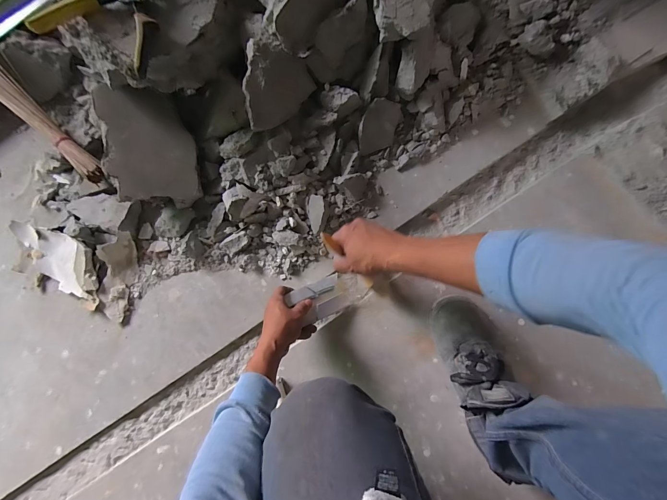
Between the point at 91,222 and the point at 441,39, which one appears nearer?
the point at 441,39

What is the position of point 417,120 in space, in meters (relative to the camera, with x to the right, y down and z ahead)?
(0.167, -0.256, 0.614)

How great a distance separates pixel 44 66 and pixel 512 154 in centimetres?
104.3

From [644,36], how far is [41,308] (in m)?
1.359

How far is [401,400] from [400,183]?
432 millimetres

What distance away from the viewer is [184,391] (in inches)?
26.61

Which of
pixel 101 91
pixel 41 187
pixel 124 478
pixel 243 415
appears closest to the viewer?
pixel 243 415

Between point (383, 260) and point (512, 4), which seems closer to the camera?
point (383, 260)

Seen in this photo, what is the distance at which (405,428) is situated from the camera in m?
0.593

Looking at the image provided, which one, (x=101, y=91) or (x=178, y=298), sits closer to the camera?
(x=101, y=91)

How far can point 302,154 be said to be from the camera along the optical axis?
1.958 ft

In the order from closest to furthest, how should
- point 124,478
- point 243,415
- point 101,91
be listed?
1. point 243,415
2. point 101,91
3. point 124,478

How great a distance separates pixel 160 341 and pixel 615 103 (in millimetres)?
1034

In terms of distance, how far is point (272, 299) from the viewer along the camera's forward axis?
55.5cm

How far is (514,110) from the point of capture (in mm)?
613

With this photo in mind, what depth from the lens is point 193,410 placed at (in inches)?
26.52

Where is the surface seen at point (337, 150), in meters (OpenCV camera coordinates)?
(0.008, -0.195, 0.611)

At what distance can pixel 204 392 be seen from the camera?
0.669 meters

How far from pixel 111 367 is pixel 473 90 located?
0.952m

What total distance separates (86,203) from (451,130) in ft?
2.625

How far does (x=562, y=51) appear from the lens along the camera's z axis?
56.2 cm

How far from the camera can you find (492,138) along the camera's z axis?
0.617 metres

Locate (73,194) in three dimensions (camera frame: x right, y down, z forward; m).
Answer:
(-0.598, -0.128, 0.712)
